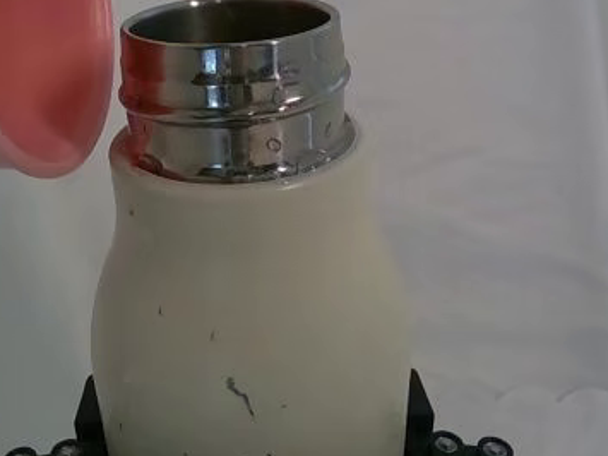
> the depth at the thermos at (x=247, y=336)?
12.2 cm from the camera.
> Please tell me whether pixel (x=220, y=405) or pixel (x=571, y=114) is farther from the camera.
Pixel (x=571, y=114) is more distant.
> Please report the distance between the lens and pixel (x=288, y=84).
Approximately 11.1 cm.
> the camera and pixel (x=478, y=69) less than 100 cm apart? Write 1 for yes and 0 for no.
1
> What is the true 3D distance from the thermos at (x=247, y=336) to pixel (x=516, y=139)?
That's roughly 39.8 cm.
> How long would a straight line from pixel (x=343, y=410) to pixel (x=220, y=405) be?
Close to 2.4 cm.
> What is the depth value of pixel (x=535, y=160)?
The camera is 47.8 cm from pixel (x=535, y=160).
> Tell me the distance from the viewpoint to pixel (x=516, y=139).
I'd say 47.9 cm.
